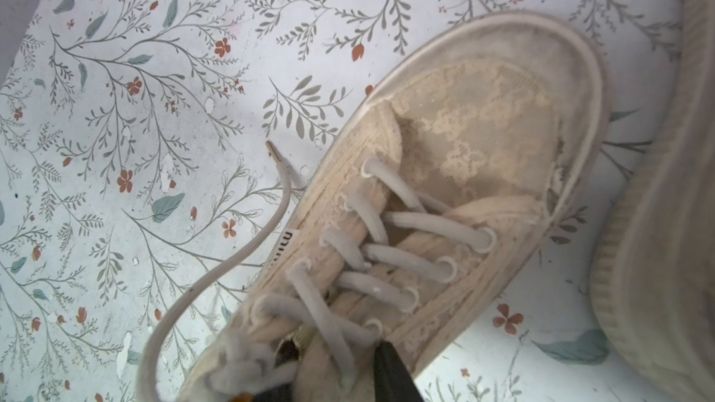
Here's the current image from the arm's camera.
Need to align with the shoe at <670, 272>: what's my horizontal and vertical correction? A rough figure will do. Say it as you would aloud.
right by eleven centimetres, up by three centimetres
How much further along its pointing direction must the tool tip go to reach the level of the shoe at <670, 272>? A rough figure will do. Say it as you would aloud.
one centimetre
